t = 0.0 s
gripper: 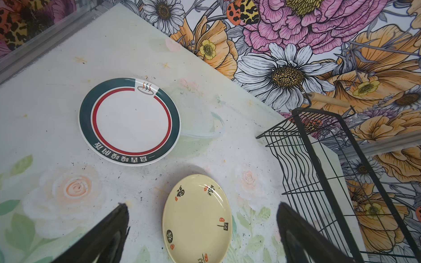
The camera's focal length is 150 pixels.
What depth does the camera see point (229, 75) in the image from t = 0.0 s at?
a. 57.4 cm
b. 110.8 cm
a
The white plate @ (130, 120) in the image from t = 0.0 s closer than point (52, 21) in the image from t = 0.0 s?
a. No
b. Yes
b
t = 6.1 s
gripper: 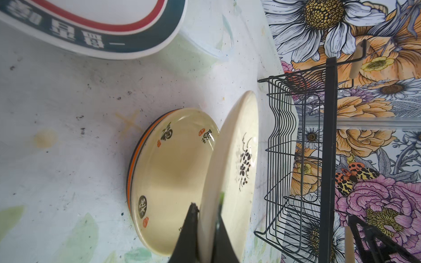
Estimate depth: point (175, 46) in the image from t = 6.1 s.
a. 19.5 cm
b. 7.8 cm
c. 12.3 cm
a
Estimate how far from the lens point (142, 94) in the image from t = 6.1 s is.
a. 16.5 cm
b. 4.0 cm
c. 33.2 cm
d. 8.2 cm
a
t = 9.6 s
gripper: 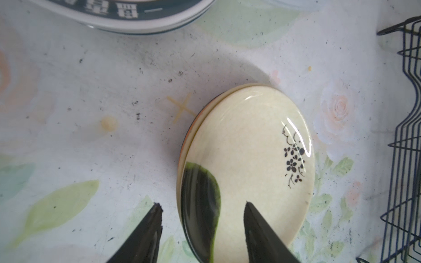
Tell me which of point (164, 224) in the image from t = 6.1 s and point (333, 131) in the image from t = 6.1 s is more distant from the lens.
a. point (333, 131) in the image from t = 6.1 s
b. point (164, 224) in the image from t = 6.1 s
a
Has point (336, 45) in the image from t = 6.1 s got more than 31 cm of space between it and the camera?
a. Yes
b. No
a
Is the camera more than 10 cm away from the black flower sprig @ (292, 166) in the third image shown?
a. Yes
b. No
a
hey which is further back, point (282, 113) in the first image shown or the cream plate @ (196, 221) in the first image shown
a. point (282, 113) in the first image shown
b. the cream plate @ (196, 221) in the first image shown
a
